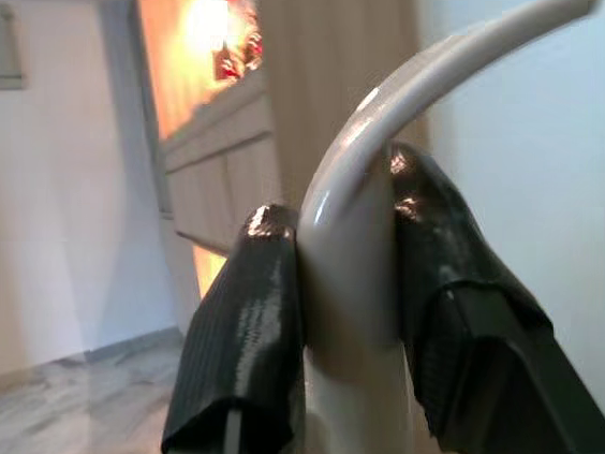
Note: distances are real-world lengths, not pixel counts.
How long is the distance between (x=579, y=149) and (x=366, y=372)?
935 millimetres

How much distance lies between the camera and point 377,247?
7.2cm

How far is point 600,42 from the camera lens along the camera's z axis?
0.78m

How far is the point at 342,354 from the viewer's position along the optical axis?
7.9cm

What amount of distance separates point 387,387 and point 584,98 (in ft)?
3.06

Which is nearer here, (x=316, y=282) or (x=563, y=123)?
(x=316, y=282)

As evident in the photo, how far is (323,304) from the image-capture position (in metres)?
0.07

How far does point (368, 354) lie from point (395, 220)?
0.03 m

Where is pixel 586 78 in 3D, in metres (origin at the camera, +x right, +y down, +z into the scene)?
(0.533, -0.278, 0.802)

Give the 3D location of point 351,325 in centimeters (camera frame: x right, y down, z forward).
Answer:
(0.9, 1.7, 7.6)

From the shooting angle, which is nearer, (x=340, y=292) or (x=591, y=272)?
(x=340, y=292)

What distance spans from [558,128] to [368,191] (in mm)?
944

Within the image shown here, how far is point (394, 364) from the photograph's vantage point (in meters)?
0.08

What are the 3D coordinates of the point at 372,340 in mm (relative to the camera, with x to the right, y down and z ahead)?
(13, 20, 78)

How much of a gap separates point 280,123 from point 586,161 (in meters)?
0.61

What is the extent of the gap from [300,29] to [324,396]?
0.96 m

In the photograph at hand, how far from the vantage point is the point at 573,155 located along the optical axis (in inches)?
33.08

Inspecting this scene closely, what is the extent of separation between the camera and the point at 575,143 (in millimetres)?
834

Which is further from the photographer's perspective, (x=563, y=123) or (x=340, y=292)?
(x=563, y=123)

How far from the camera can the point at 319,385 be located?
0.08 m

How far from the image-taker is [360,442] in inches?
3.38
